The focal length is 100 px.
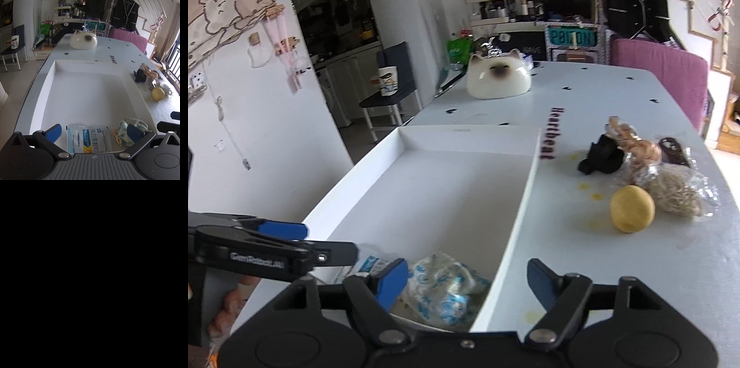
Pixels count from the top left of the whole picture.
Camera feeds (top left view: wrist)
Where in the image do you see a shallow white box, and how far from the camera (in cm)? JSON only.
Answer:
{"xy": [89, 66], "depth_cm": 39.1}

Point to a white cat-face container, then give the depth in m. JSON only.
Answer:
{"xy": [83, 40], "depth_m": 0.556}

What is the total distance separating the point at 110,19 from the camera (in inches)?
58.62

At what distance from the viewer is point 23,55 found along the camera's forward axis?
177.0cm

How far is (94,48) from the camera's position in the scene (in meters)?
0.636

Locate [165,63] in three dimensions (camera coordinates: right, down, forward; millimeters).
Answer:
(2052, -801, 2219)

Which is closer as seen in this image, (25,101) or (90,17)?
(25,101)

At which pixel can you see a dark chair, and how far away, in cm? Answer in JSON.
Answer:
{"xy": [20, 45], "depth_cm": 141.9}

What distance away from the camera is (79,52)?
0.557 m

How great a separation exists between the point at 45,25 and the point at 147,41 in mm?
2039

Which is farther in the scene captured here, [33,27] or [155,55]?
[155,55]

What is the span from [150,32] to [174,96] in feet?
6.343

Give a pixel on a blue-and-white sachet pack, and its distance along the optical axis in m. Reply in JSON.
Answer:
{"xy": [89, 140], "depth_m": 0.200}

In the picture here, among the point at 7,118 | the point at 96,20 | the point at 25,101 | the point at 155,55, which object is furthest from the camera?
the point at 155,55

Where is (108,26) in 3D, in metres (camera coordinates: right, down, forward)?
(0.312, -1.153, 1.587)

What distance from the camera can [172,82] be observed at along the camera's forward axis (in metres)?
1.997

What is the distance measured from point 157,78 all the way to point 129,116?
11.20 inches

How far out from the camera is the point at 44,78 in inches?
13.83

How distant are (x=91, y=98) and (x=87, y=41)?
40.7 centimetres

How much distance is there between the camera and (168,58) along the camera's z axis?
218.0 centimetres

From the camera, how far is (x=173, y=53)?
78.26 inches

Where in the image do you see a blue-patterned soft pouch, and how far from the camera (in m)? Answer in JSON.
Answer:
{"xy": [123, 133], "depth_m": 0.190}
